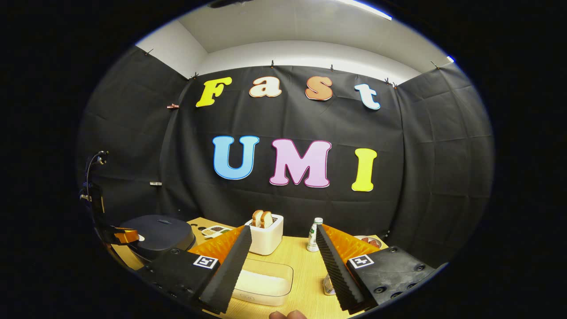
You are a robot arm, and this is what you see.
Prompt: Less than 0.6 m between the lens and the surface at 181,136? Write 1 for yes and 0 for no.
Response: 0

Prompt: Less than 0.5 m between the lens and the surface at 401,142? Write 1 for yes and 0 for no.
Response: 0

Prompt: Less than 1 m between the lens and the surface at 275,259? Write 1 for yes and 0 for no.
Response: 1

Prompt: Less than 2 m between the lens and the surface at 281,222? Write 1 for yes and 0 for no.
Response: 1

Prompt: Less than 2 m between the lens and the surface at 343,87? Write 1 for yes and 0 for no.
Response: 1

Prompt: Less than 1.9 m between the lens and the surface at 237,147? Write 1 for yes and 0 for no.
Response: 1

